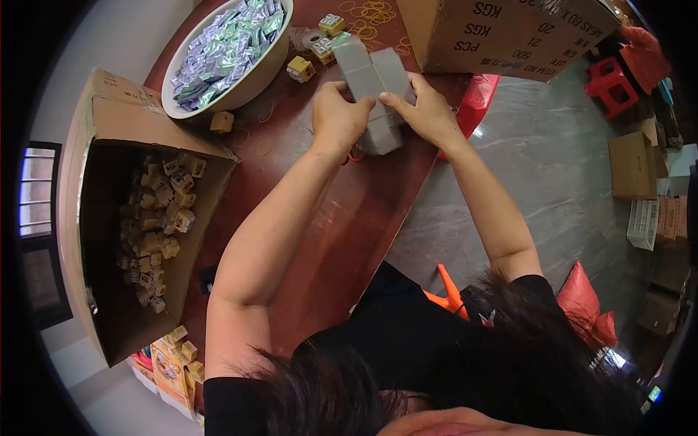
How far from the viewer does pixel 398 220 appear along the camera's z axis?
40.0 centimetres

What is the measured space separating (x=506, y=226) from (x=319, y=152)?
0.913 ft

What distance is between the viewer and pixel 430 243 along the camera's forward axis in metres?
1.041

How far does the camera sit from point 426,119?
0.923 feet

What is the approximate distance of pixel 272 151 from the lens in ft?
1.370

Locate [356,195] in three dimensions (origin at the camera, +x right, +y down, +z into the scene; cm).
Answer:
(-1.4, -3.9, 40.6)

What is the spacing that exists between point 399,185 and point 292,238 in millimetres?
227

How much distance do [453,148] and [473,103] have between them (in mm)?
435

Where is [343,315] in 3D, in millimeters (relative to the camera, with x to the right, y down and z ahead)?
(-42, 198, 419)

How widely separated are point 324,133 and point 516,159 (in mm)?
1085

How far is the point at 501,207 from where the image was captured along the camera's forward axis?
11.12 inches

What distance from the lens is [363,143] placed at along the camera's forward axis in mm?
365

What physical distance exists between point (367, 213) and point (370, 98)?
200 millimetres

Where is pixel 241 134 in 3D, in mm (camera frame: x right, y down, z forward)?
(-278, -187, 427)

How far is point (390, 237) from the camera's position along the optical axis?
1.324 feet

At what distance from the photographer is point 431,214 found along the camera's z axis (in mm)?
1025

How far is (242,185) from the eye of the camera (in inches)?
16.70
